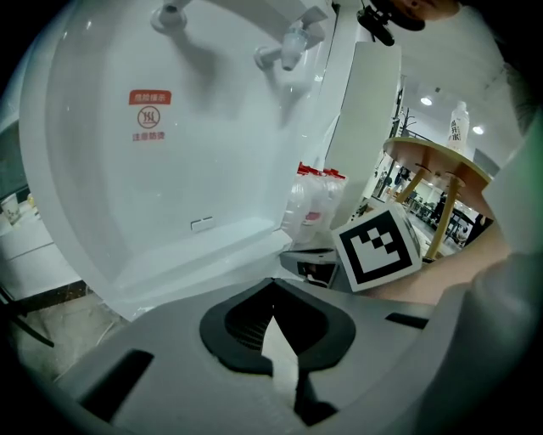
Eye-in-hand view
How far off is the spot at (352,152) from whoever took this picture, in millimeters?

874 mm

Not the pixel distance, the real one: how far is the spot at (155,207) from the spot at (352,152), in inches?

47.3 in

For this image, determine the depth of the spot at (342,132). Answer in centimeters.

87.8 cm

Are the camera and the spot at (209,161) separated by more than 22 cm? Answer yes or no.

No

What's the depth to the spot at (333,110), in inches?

33.9 in

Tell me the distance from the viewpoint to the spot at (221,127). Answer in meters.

0.113 m

